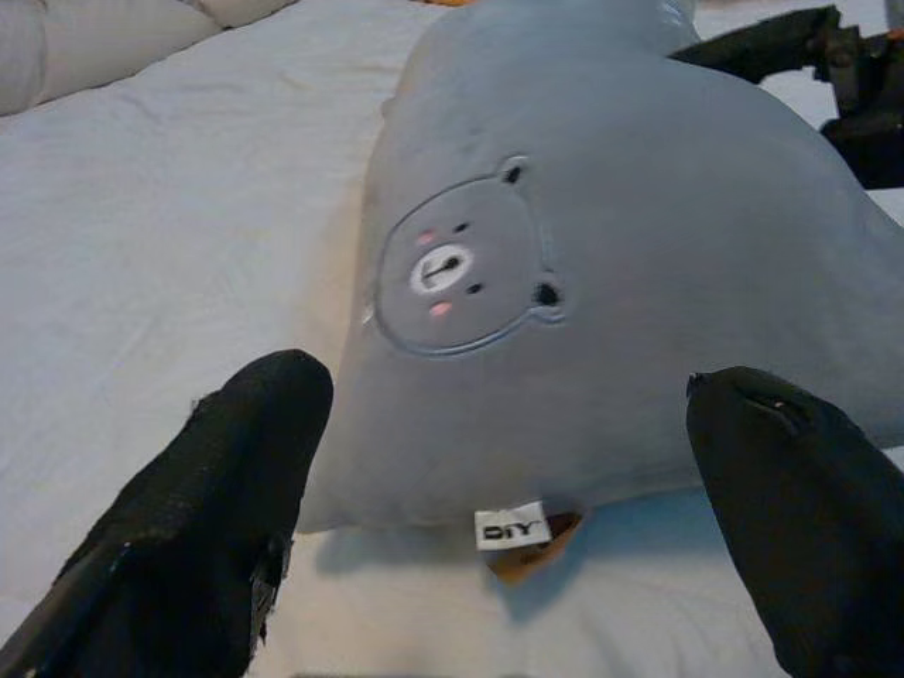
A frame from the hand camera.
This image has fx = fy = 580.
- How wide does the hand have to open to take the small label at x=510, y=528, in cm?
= 1.3
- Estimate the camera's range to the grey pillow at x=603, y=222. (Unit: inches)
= 7.7
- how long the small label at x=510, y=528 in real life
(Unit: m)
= 0.025
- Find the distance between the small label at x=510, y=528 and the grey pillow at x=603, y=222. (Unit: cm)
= 11.0
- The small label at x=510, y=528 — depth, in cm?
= 19.9
